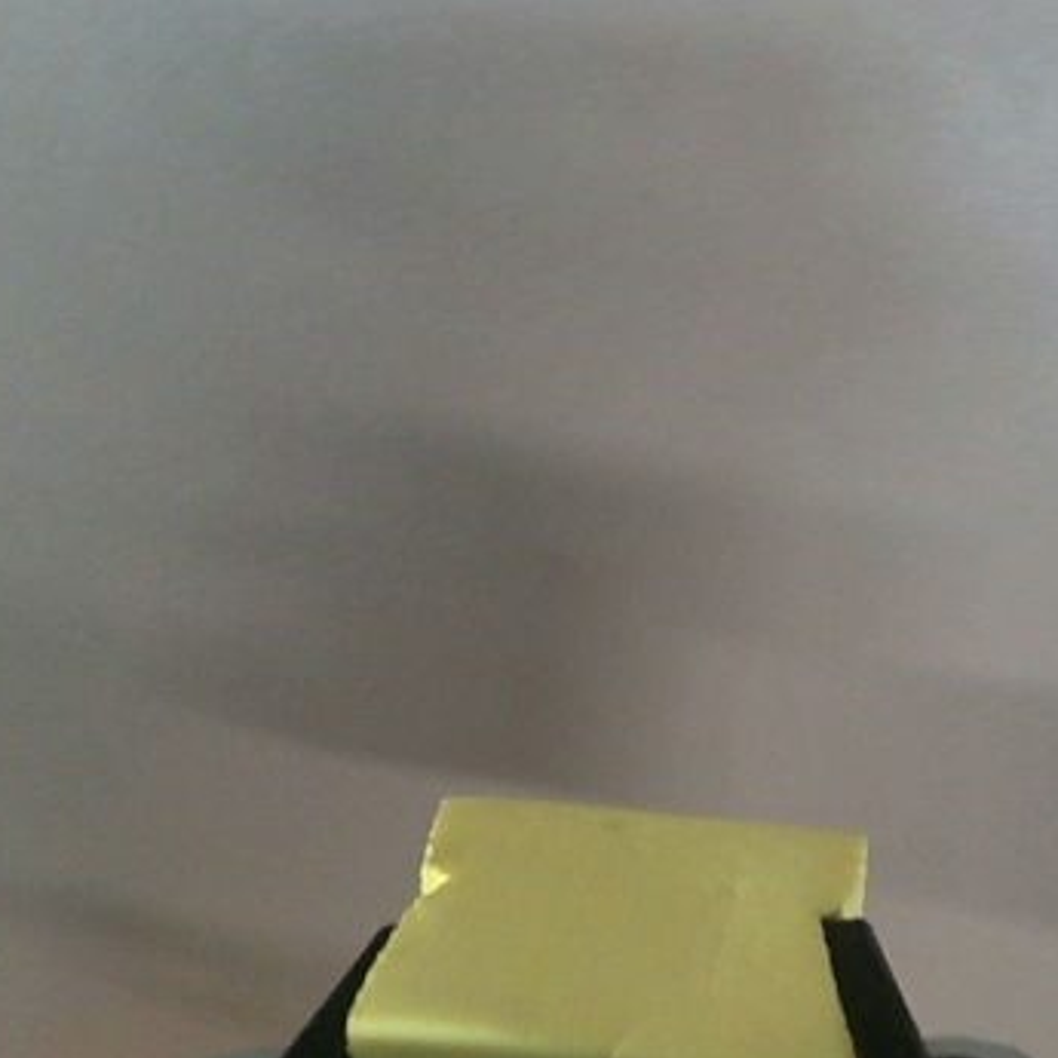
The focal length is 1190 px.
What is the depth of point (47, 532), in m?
0.292
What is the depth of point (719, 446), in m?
0.265
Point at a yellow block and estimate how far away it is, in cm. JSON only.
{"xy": [605, 1053], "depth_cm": 12.1}
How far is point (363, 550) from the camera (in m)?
0.284
